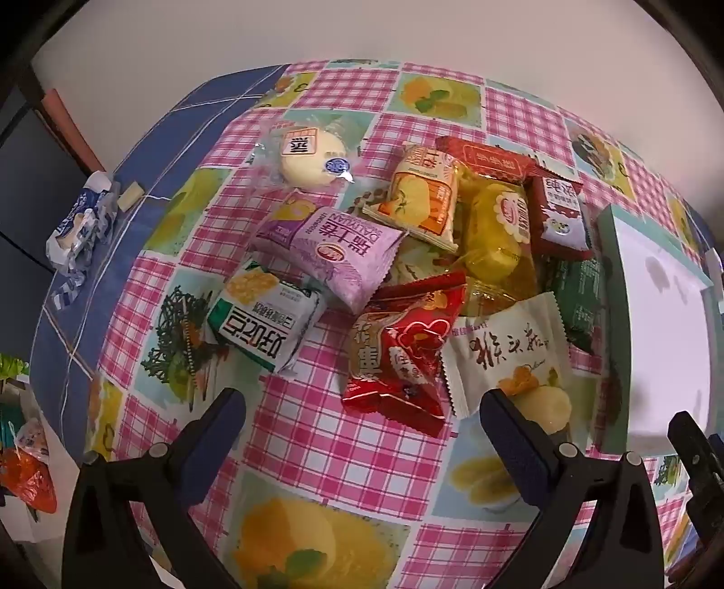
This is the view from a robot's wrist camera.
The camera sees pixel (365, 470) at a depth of 15.0 cm.
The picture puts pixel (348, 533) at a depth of 13.5 cm.
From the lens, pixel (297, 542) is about 13.2 cm away.
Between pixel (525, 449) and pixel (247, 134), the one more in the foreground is pixel (525, 449).
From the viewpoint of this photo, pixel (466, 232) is 17.2 cm away.
